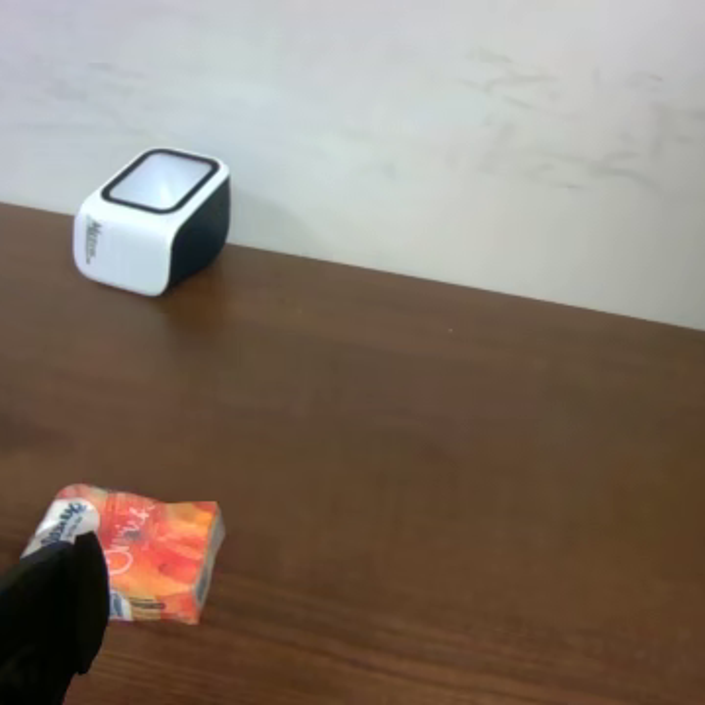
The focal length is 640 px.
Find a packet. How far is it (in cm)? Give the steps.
Pixel: (161, 537)
Endpoints: (113, 618), (130, 494)
Size in the image = √((130 − 113)² + (618 − 494)²) = 125 px
Actual size ≈ 5.4 cm
Depth = focal length × actual size ÷ size in the image = 640 × 5.4 ÷ 125 = 27.6 cm
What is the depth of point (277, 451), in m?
0.377
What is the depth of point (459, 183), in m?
0.585
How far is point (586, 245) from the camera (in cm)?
59.9
